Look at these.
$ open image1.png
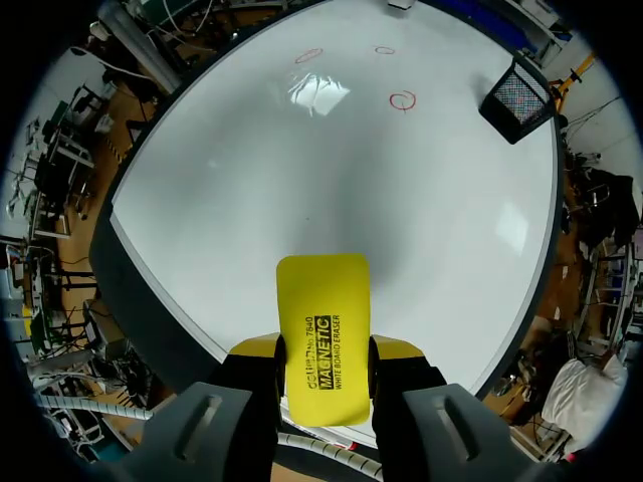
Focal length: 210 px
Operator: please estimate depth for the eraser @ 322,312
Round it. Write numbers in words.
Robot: ten centimetres
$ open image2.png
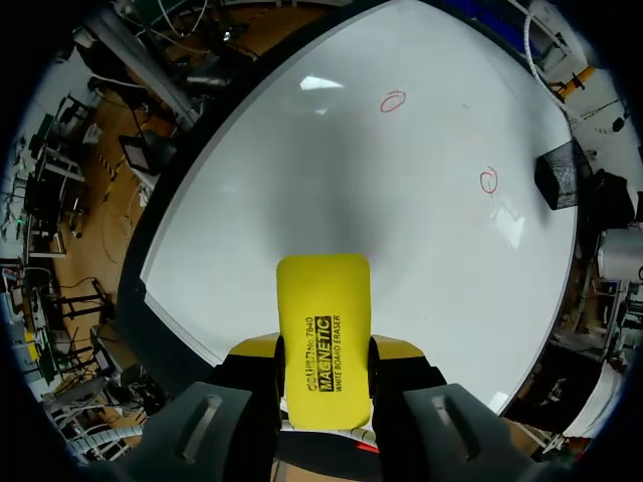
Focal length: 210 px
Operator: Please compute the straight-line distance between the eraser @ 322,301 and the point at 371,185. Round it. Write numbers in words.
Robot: fourteen centimetres
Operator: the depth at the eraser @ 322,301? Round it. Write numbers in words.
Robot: ten centimetres
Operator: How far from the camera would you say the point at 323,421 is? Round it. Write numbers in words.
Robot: eight centimetres
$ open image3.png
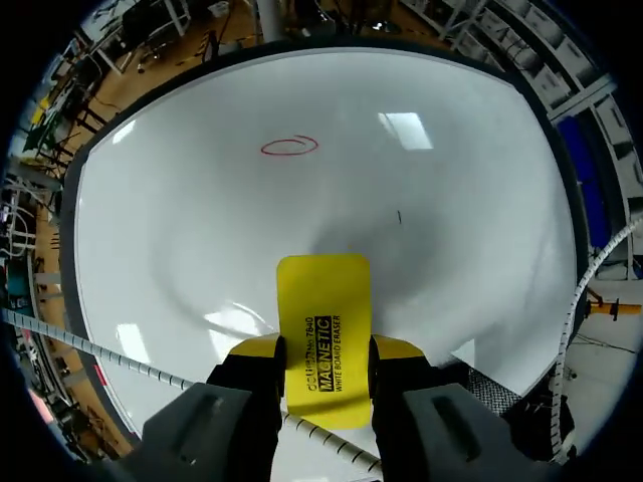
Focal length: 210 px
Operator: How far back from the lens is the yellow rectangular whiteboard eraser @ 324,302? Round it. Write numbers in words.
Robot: ten centimetres
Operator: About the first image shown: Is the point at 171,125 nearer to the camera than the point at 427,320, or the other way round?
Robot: the point at 427,320
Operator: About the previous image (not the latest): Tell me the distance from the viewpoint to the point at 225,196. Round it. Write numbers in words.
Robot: twenty centimetres
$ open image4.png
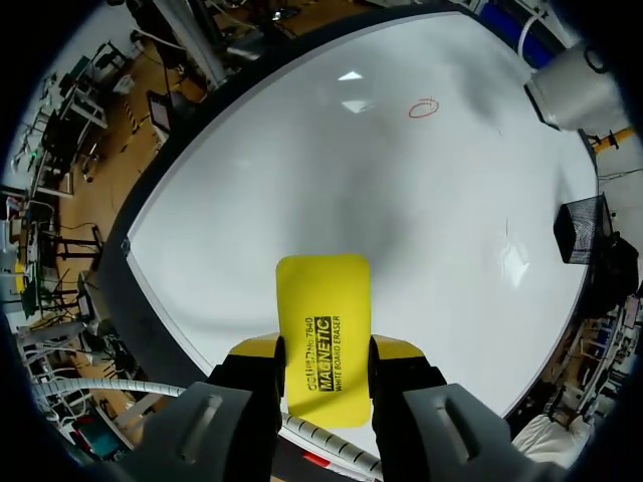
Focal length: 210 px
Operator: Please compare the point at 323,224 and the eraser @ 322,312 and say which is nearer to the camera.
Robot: the eraser @ 322,312
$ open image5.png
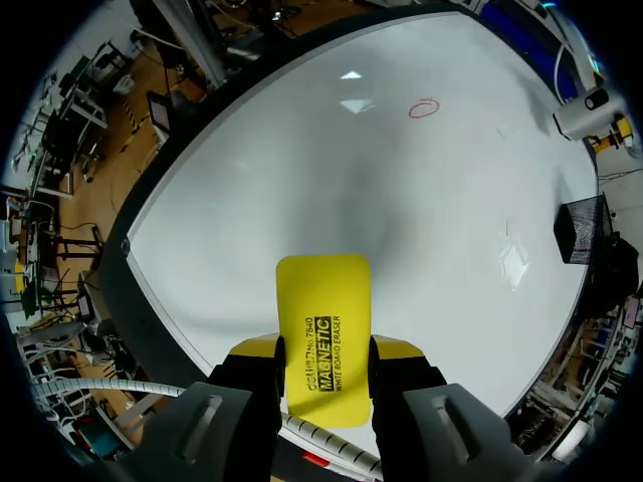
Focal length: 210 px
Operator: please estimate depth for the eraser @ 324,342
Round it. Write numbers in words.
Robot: nine centimetres
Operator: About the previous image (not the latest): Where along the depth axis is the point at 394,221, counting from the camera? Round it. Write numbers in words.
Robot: seventeen centimetres
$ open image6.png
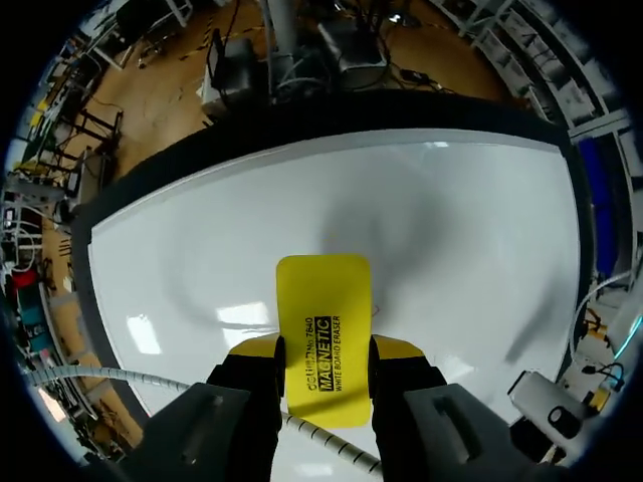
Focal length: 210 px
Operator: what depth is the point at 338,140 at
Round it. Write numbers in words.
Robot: eighteen centimetres
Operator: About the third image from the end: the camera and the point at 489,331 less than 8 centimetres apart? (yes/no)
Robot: no
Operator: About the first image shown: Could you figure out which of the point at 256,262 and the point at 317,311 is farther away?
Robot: the point at 256,262
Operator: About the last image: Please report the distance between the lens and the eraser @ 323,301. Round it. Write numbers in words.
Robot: ten centimetres
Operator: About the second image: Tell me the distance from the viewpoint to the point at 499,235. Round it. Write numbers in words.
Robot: nineteen centimetres
